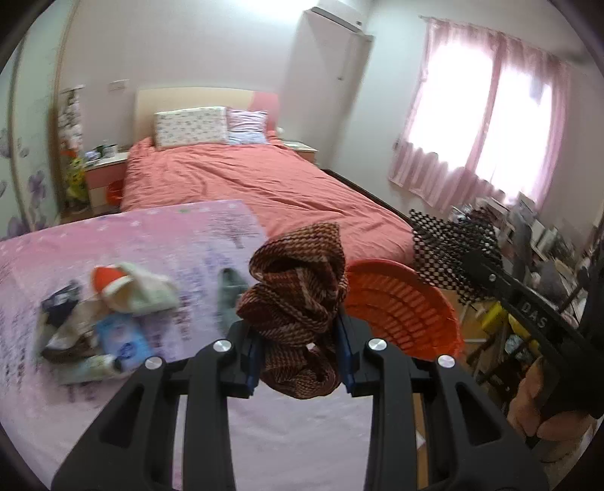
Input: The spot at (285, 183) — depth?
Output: 1.355 m
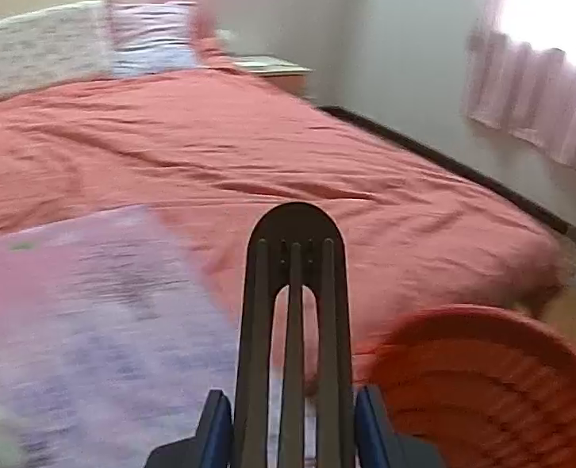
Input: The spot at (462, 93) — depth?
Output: 2.479 m
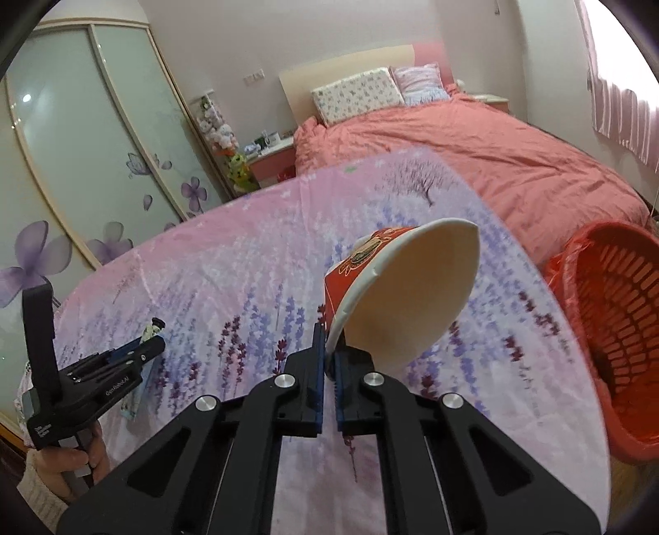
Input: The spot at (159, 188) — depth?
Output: 1.304 m
